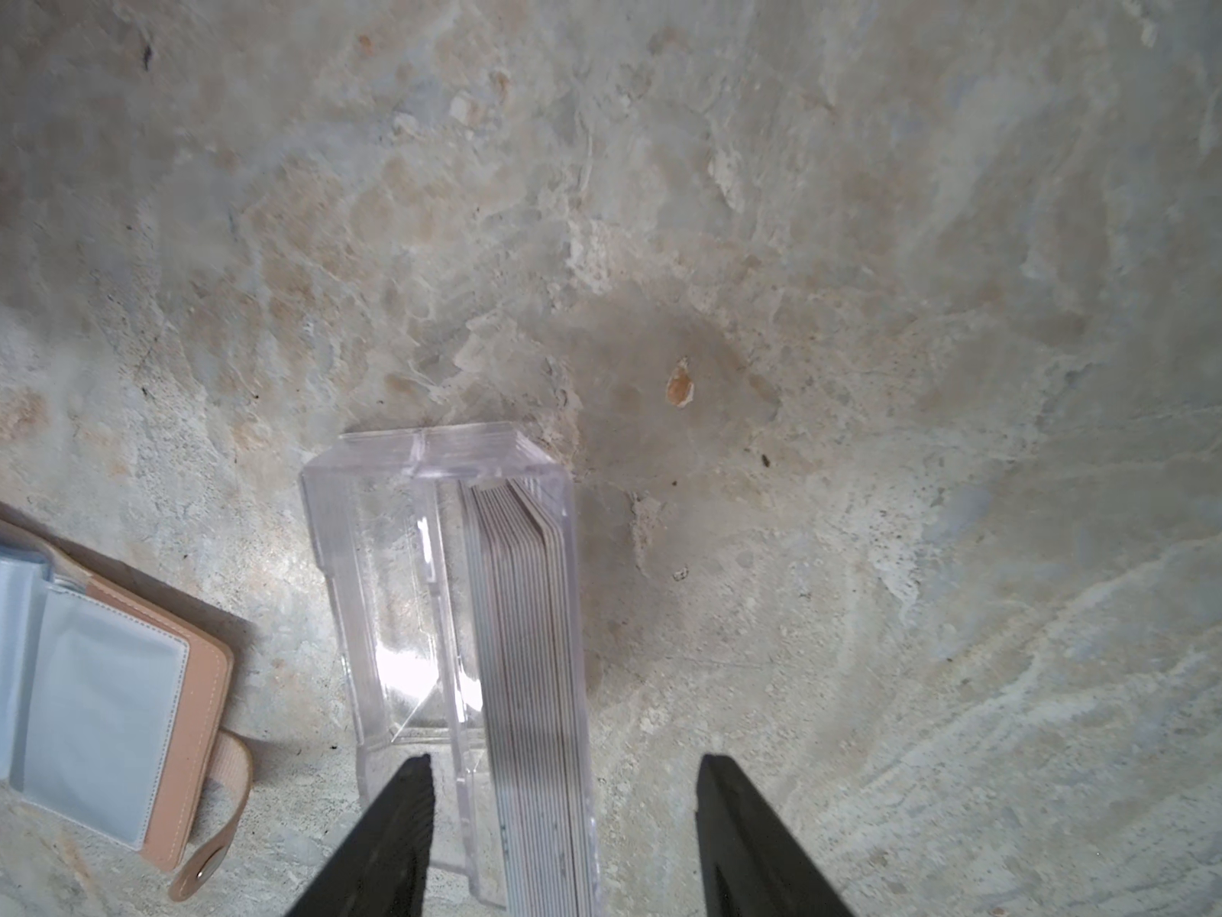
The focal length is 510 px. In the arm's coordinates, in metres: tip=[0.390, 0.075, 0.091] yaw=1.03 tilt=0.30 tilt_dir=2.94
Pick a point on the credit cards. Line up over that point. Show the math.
Credit cards: at (538, 635)
Going straight down, the gripper lands at: (574, 743)
Gap right in the image ≈ -0.008 m
Gap up in the image ≈ 0.022 m
Image right, in the arm's axes = (cos(yaw), sin(yaw)) = (cos(1.03), sin(1.03)) = (0.515, 0.857)
Image up, in the arm's axes = (-sin(yaw), cos(yaw)) = (-0.857, 0.515)
Move = gap right × image right + gap up × image up = -0.008 × (0.515, 0.857) + 0.022 × (-0.857, 0.515) = (-0.023, 0.004) m
New position = tip + move = (0.390, 0.075) + (-0.023, 0.004) = (0.367, 0.079) m
Distance to move = √((-0.023)² + 0.004²) = 0.023 m
Lined up before the move (within 0.02 m)? 0.023 ≥ 0.02, so no
